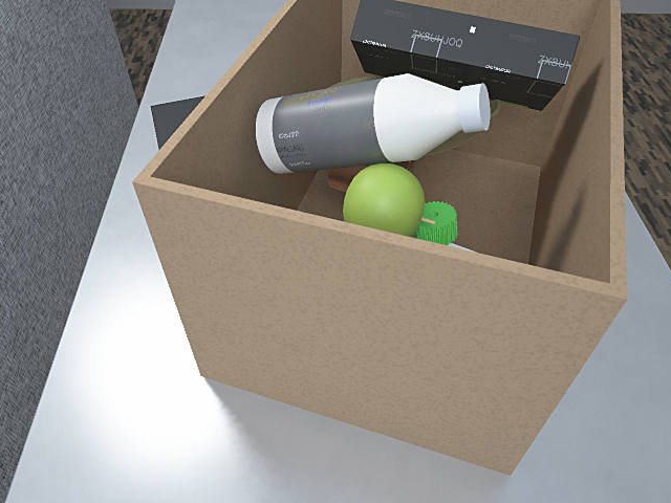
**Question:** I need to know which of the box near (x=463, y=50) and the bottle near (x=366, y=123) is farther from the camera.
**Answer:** the box

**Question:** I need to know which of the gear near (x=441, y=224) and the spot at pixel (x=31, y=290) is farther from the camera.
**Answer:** the spot at pixel (x=31, y=290)

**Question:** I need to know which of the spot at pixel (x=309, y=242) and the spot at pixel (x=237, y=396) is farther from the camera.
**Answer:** the spot at pixel (x=237, y=396)

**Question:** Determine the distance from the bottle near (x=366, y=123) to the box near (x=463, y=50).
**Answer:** 4.8 in

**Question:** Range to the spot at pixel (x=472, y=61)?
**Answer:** 17.0 in

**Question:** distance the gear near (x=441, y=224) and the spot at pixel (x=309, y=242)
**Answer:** 5.6 in

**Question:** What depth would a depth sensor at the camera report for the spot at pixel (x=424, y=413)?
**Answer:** 15.5 in

